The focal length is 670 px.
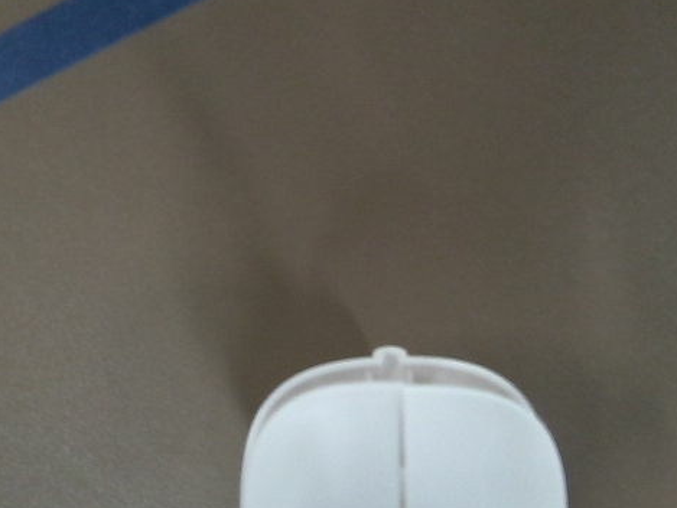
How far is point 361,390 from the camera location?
134 mm

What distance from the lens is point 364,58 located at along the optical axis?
13.1 centimetres

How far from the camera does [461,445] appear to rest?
137 mm

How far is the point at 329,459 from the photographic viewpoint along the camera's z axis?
13.5cm

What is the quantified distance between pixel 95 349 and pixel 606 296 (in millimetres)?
112

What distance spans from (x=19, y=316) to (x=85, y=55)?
5.8 cm

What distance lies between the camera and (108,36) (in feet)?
0.426

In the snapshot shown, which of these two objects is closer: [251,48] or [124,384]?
[251,48]

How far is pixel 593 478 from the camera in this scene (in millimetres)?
158

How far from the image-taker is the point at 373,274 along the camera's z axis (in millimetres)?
143

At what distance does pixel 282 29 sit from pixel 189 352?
7.1 centimetres

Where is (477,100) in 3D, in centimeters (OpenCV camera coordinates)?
(2.7, -3.0, 13.4)

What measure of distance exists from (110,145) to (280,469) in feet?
0.243

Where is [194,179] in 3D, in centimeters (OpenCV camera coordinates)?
(-2.9, -1.5, 13.7)

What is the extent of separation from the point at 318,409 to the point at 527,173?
0.064 metres

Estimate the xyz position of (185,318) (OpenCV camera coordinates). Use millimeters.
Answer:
(-33, 14, 146)

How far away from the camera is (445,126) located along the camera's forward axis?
0.135 metres

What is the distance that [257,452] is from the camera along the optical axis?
0.136 m

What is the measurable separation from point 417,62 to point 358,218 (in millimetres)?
33
